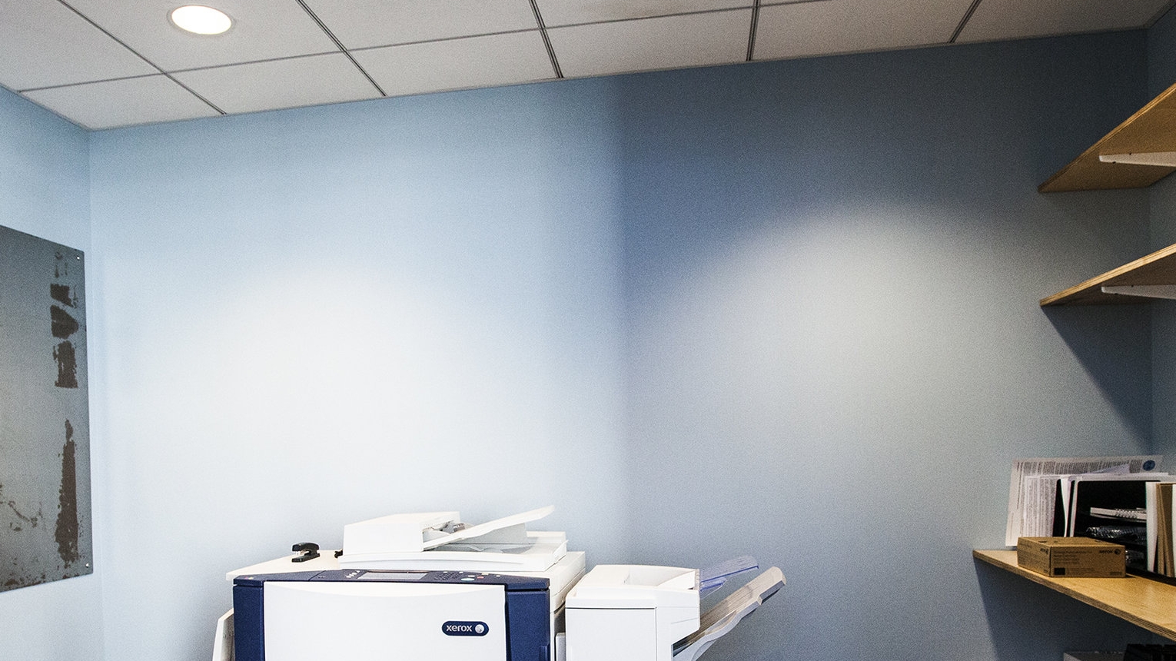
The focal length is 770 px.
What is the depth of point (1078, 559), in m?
1.94
